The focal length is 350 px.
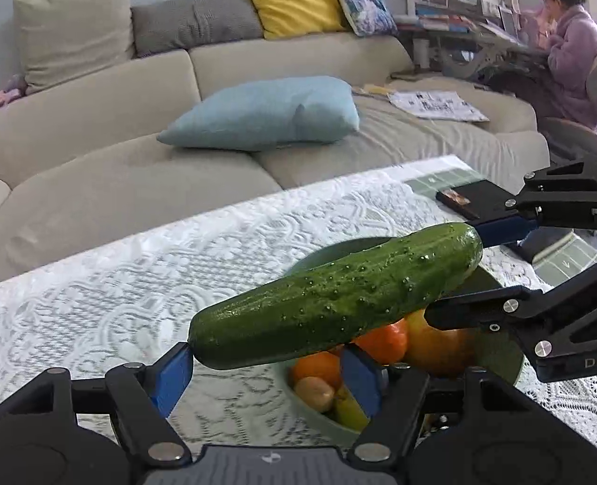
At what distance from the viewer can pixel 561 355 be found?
93 mm

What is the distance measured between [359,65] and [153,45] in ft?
2.714

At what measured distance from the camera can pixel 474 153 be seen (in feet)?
2.717

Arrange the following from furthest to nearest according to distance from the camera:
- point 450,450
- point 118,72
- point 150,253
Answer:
1. point 118,72
2. point 150,253
3. point 450,450

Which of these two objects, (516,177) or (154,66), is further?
(154,66)

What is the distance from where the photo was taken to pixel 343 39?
1284mm

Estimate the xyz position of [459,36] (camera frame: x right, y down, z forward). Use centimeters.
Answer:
(68.3, -85.9, 116.6)

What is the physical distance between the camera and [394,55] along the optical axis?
4.574 ft

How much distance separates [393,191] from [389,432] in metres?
0.549

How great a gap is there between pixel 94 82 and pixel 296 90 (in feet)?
2.437

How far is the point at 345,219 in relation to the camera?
0.509 metres

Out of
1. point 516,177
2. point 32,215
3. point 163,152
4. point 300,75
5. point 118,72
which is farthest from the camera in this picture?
point 300,75

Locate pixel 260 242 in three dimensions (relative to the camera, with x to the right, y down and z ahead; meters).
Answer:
(-0.050, -0.001, 0.470)

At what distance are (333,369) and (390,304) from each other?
0.391ft

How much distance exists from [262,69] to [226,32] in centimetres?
20.5

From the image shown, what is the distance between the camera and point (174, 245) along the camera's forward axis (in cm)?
47.6

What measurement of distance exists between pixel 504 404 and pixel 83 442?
0.098m

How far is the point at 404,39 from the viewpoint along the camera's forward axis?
4.732ft

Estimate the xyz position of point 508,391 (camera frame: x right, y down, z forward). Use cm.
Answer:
(5.7, 3.8, 7.5)

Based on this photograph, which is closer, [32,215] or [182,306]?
[182,306]

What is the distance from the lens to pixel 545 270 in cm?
38.5

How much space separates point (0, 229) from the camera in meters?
0.573

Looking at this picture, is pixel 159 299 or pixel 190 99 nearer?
pixel 159 299
